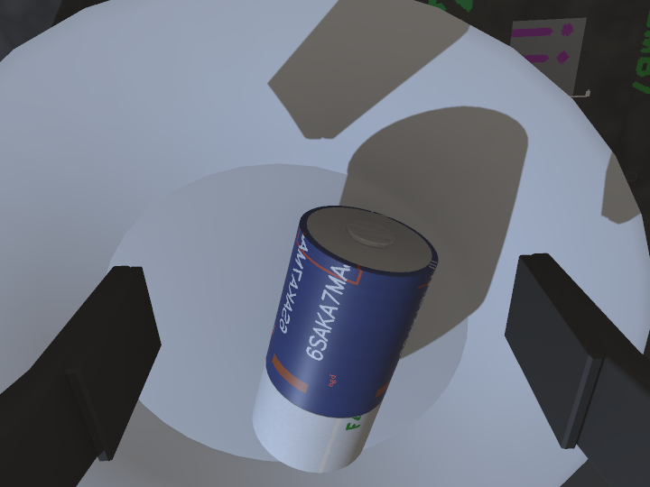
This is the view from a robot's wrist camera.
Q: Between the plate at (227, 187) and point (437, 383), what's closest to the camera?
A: The plate at (227, 187) is nearer the lens.
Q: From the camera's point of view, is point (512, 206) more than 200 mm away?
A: No.
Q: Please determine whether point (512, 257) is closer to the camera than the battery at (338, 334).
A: No.
